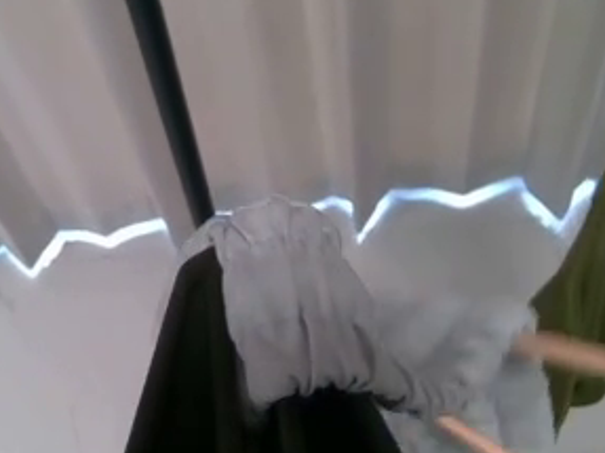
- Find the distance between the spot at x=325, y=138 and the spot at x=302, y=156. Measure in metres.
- 0.07 m
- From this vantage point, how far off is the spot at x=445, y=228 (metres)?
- 1.60 m
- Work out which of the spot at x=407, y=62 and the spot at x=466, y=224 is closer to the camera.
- The spot at x=407, y=62
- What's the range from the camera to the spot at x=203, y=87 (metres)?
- 1.34 m
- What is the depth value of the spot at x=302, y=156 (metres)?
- 1.51 m
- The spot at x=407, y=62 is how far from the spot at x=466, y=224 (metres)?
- 0.43 m
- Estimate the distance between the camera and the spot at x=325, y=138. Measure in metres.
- 1.48 m
